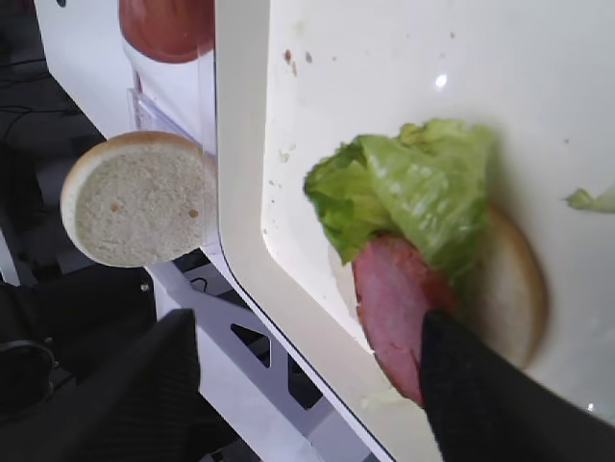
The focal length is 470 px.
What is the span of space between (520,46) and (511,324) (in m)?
0.081

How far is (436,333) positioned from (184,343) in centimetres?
5.6

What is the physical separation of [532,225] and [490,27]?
0.194 ft

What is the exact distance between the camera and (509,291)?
5.61 inches

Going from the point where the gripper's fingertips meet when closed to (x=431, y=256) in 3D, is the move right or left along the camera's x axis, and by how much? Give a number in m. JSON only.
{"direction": "right", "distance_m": 0.035}

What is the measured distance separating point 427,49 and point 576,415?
0.118 metres

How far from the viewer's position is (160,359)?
3.67 inches

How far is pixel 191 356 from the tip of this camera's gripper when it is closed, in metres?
0.029

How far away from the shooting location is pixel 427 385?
0.366 feet

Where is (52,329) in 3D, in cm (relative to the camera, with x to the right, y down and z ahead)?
(-21.5, 9.4, 39.4)

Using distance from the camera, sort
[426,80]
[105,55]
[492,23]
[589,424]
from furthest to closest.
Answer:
[105,55] > [426,80] > [492,23] > [589,424]

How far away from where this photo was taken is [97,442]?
6.8 cm

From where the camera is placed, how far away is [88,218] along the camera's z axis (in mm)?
267

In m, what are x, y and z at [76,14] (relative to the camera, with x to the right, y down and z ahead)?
(-0.231, -0.199, 0.468)

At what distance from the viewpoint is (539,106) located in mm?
130

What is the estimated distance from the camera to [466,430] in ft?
0.292

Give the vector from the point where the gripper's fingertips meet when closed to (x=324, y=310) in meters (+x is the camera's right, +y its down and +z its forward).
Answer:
(0.008, 0.018, 0.134)

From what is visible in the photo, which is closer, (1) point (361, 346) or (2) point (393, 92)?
(2) point (393, 92)

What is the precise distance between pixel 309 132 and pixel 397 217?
9.3 centimetres

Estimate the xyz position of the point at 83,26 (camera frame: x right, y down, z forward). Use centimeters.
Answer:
(-22.1, -18.5, 46.2)

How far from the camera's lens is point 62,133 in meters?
1.622

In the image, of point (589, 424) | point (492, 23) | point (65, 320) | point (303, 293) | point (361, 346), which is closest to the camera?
point (589, 424)

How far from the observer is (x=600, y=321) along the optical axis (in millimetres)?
134

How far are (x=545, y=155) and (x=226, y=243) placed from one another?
188 mm

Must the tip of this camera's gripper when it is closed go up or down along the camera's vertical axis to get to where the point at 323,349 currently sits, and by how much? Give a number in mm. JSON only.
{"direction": "down", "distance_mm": 34}

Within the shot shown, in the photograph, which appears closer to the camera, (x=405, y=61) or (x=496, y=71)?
(x=496, y=71)

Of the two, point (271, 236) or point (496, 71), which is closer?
point (496, 71)
